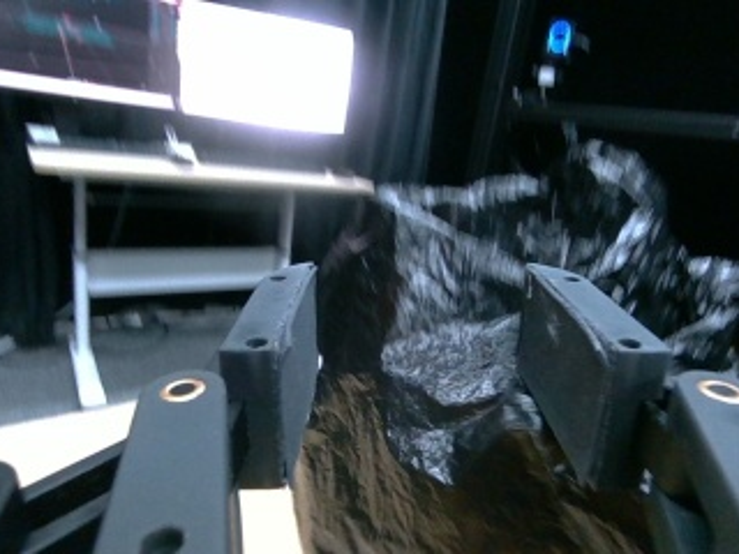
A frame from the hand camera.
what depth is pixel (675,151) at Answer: Depth: 113.5 cm.
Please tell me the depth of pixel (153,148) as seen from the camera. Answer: It's about 157.9 cm away.
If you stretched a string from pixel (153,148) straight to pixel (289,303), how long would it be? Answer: About 168.7 cm, straight-line.
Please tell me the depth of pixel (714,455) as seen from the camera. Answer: Estimated at 5.6 cm.
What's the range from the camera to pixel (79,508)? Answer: That's 6.2 cm.
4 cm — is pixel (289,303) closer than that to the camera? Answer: nope
